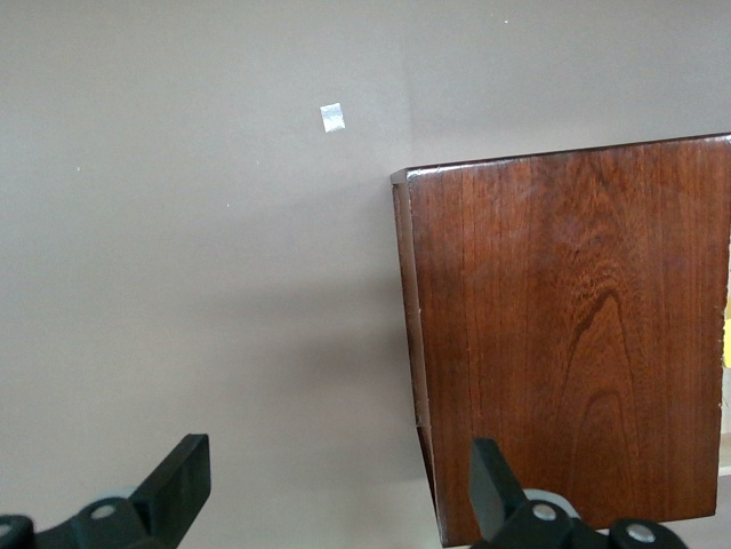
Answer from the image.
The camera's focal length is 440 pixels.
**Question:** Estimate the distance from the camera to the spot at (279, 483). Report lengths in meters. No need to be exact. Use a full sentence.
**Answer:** Relative to the camera, the spot at (279, 483) sits at a depth of 0.62 m.

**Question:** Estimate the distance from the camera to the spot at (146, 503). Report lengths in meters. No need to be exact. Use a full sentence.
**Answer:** Relative to the camera, the spot at (146, 503) sits at a depth of 0.11 m.

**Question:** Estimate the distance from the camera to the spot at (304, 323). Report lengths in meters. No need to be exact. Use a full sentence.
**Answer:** Relative to the camera, the spot at (304, 323) sits at a depth of 0.57 m.

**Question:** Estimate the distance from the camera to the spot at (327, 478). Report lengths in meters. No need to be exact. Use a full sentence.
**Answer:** Relative to the camera, the spot at (327, 478) sits at a depth of 0.62 m.

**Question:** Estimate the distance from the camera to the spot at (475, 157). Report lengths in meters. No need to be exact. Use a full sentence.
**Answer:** Relative to the camera, the spot at (475, 157) sits at a depth of 0.54 m.

